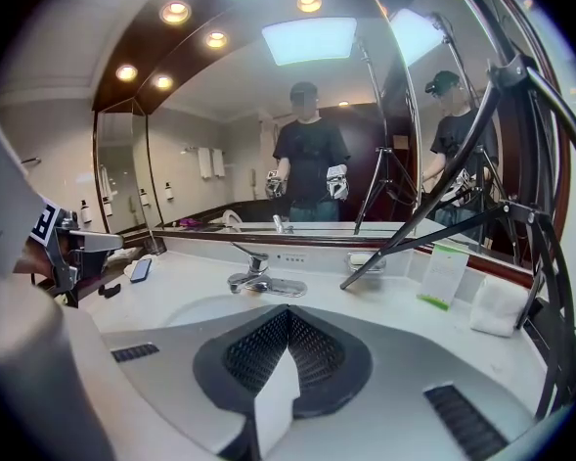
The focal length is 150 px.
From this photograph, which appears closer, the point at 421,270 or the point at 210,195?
the point at 421,270

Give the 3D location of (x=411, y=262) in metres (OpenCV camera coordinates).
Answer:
(0.357, 0.094, 0.349)

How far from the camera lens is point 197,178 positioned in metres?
1.495

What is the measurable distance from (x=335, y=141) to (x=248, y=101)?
1.411 metres

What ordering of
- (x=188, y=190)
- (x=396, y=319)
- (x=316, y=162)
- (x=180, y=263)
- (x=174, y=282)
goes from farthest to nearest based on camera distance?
1. (x=188, y=190)
2. (x=316, y=162)
3. (x=180, y=263)
4. (x=174, y=282)
5. (x=396, y=319)

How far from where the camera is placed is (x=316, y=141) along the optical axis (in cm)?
91.2

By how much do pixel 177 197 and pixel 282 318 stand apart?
1717 mm

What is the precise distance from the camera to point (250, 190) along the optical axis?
2013 mm

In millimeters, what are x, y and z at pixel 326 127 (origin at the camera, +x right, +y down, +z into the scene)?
(261, -707, 875)

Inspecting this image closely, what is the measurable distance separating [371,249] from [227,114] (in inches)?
91.65

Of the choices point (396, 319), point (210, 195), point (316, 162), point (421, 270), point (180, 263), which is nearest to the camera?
point (396, 319)

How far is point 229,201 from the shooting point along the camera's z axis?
79.97 inches

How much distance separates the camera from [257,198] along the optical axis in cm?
202.9

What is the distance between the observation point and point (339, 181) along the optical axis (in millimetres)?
796

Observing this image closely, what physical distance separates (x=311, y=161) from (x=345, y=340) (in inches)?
41.72

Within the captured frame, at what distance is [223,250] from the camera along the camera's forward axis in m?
0.585

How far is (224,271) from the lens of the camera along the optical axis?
21.26 inches

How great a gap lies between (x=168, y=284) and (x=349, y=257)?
653 mm

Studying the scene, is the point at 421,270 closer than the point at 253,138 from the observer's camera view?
Yes

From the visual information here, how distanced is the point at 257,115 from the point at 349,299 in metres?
2.234

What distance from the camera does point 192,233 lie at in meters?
0.631

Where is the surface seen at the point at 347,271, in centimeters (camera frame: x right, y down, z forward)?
(18.4, 12.7, 42.9)

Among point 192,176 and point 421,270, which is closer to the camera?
point 421,270
